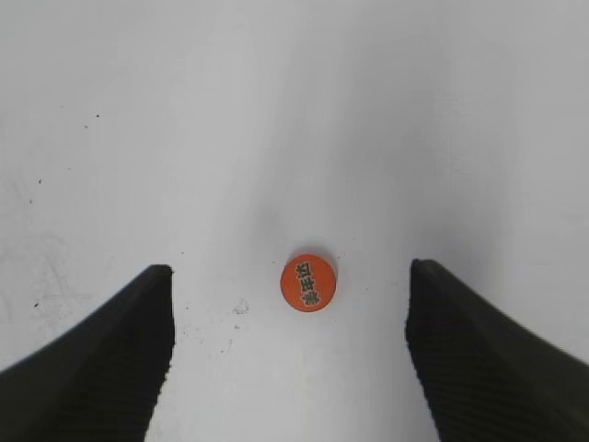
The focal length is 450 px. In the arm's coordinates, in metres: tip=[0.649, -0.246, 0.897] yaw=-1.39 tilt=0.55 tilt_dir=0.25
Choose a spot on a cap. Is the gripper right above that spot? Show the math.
Cap: at (308, 284)
Going straight down, the gripper lands at: (297, 281)
Error right in the image ≈ 0.006 m
Error up in the image ≈ -0.002 m
Image right, in the arm's axes = (cos(yaw), sin(yaw)) = (cos(-1.39), sin(-1.39)) = (0.180, -0.984)
Image up, in the arm's axes = (-sin(yaw), cos(yaw)) = (0.984, 0.180)
Move = error right × image right + error up × image up = 0.006 × (0.180, -0.984) + (-0.002) × (0.984, 0.180) = (-0.001, -0.006) m
New position = tip + move = (0.649, -0.246) + (-0.001, -0.006) = (0.648, -0.252) m
Length of the move = √((-0.001)² + (-0.006)²) = 0.006 m
Lined up (within 0.02 m)? 0.006 < 0.02, so yes
